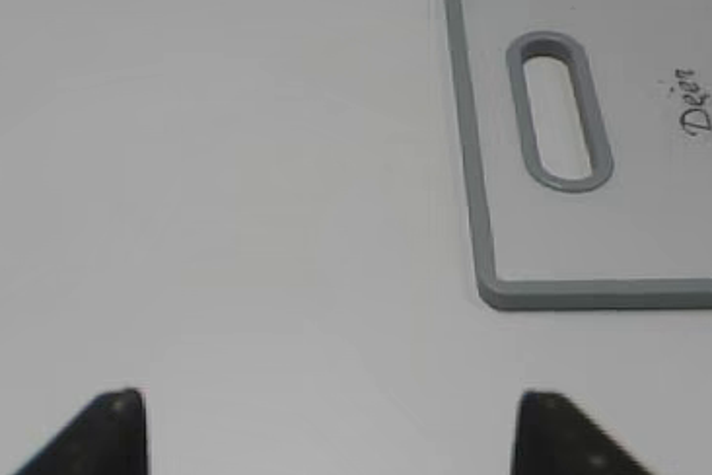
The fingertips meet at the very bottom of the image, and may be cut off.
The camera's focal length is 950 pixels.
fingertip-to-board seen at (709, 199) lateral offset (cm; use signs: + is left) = -17.1
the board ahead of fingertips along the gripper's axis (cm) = 29.7
